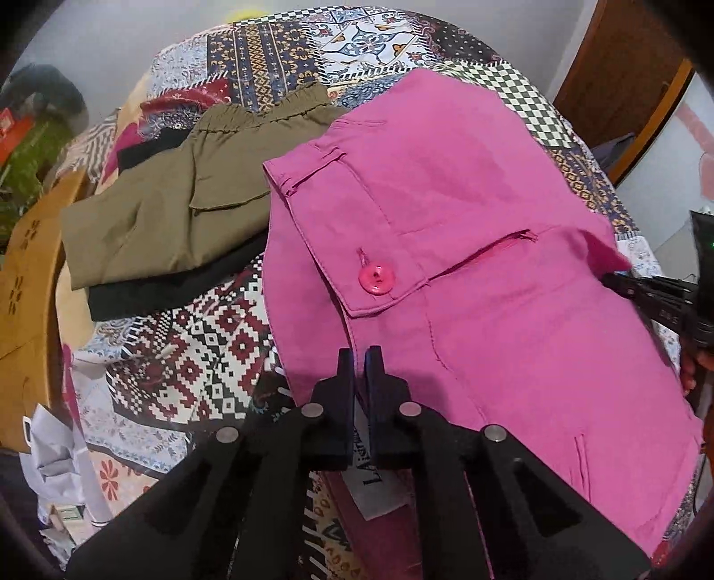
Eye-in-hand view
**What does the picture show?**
A black gripper is over a pink buttoned garment on a patchwork cover, with folded olive and black clothes beside it and part of another black device at the right.

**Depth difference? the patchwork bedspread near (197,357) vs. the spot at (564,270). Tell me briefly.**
Approximately 3.7 cm.

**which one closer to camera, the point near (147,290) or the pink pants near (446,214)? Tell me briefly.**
Should be the pink pants.

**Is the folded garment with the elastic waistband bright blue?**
No, the garment with the elastic waistband is olive-khaki.

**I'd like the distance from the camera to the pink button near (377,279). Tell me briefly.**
Approximately 12.8 cm.

